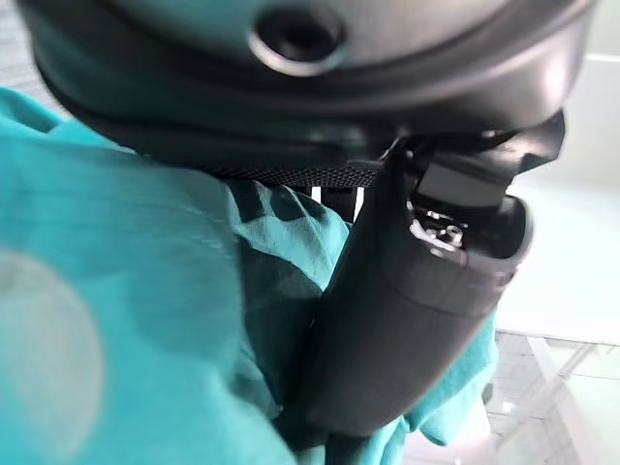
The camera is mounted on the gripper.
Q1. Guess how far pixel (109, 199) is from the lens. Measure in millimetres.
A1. 73 mm

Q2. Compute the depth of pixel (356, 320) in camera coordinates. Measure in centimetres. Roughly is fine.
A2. 7 cm

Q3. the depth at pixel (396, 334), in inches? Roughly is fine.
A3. 3 in

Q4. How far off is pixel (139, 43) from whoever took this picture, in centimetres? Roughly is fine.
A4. 4 cm

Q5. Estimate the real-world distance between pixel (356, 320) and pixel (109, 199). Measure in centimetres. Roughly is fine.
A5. 7 cm

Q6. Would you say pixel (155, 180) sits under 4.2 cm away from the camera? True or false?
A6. false

